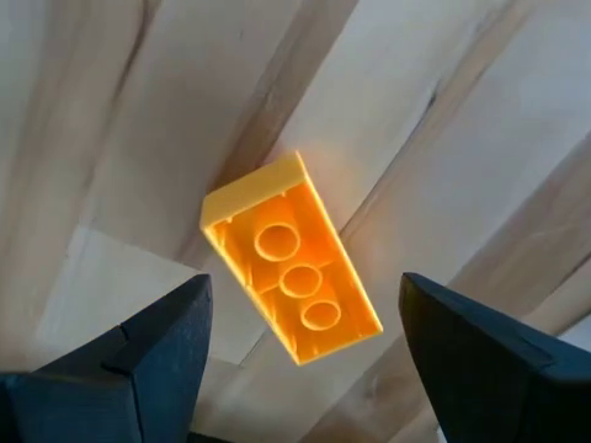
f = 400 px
The gap from the gripper tips to the yellow-orange block is around 0.5 in.
